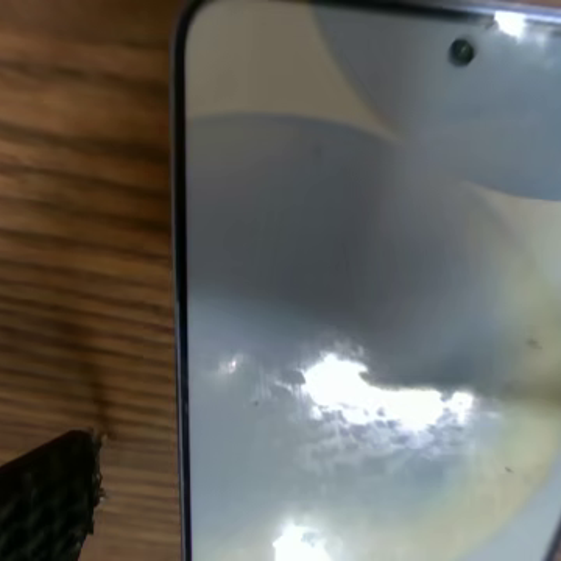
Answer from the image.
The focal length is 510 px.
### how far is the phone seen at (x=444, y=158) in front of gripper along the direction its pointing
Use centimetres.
0.6cm

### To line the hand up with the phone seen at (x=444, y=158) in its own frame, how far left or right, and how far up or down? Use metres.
right 0.016m and up 0.055m

